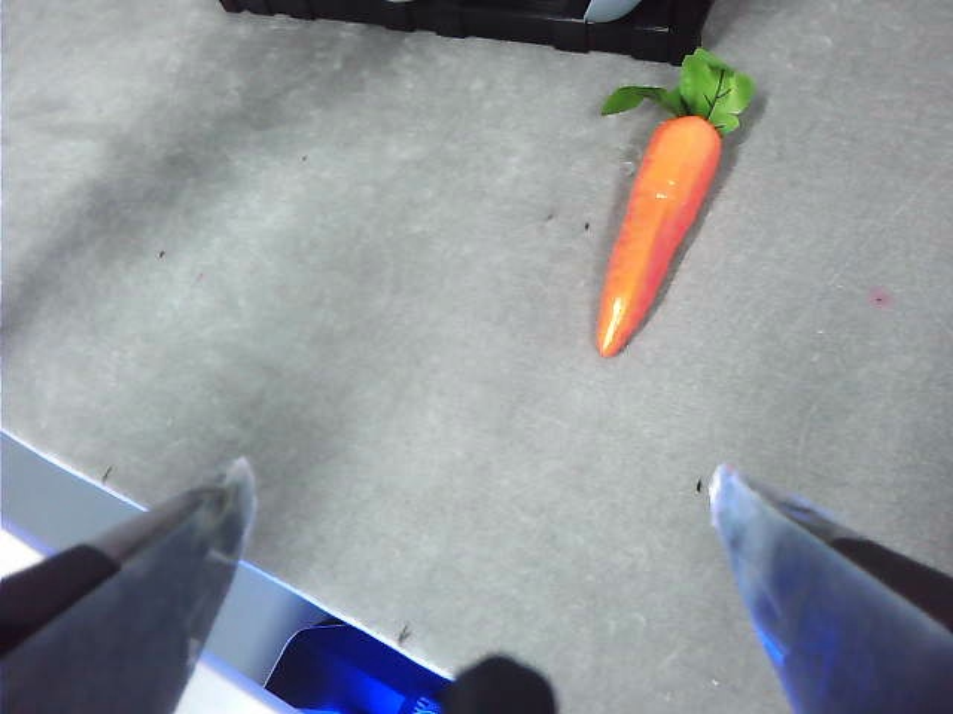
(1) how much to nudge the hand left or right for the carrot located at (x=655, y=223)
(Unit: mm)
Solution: Looks like 89 millimetres to the right.
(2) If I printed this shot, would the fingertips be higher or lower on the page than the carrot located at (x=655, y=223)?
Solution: The fingertips are lower in the shot.
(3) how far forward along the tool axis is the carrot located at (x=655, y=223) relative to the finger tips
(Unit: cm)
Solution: Approximately 24.2 centimetres.
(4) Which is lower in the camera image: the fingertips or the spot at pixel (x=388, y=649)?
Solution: In the camera image, the spot at pixel (x=388, y=649) appears lower than the fingertips.
